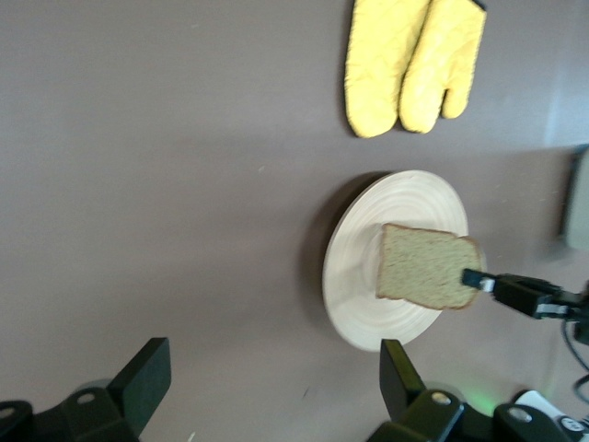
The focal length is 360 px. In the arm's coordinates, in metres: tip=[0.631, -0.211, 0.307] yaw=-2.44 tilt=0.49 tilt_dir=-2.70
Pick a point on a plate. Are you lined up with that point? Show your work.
Plate: at (354, 266)
Going straight down, the gripper lands at: (173, 231)
Error right in the picture: about 0.263 m
Error up in the picture: about -0.084 m
Picture right, in the arm's axes = (cos(yaw), sin(yaw)) = (cos(-2.44), sin(-2.44)) = (-0.764, -0.645)
Picture up, in the arm's axes = (-sin(yaw), cos(yaw)) = (0.645, -0.764)
Move = error right * picture right + error up * picture up = 0.263 * (-0.764, -0.645) + (-0.084) * (0.645, -0.764) = (-0.255, -0.105) m
Goal = tip + move = (0.631, -0.211) + (-0.255, -0.105) = (0.376, -0.316) m
Distance to move = sqrt((-0.255)^2 + (-0.105)^2) = 0.276 m
Lined up (within 0.02 m)? 0.276 >= 0.02, so no
